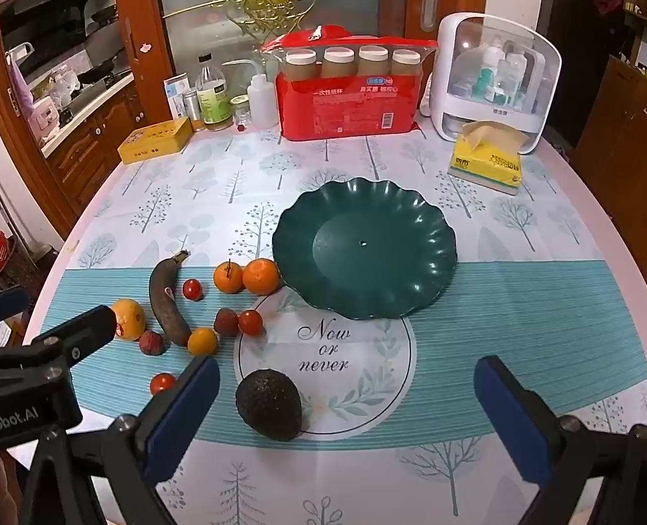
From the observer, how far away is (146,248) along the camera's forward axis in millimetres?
442

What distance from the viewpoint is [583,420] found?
0.230 m

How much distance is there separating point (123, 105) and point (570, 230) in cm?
217.1

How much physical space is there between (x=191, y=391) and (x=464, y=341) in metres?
0.314

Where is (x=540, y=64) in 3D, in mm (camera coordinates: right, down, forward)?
(426, -407, 398)

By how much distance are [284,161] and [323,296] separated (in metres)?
0.320

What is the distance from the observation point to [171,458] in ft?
0.231

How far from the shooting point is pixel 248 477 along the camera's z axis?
243 mm

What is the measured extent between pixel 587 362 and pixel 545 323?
0.088 m

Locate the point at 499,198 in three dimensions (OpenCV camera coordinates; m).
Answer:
(0.313, -0.118, 0.473)

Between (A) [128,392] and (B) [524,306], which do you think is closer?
(A) [128,392]

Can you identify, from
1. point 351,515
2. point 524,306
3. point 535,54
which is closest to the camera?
point 351,515

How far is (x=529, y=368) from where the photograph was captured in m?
0.287

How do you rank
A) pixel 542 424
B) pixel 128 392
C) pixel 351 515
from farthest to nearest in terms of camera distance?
1. pixel 128 392
2. pixel 351 515
3. pixel 542 424

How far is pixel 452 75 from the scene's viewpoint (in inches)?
18.74

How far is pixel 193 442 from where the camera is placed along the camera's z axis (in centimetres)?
26.5

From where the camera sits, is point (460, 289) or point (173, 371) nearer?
point (173, 371)

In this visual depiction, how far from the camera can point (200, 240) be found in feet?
1.458

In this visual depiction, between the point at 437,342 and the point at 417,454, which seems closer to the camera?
the point at 417,454

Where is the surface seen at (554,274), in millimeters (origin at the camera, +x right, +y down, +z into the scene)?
(346, 17, 364)

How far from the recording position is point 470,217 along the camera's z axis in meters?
0.444

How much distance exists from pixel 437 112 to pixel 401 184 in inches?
8.91

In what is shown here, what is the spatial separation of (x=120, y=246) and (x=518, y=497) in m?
0.674
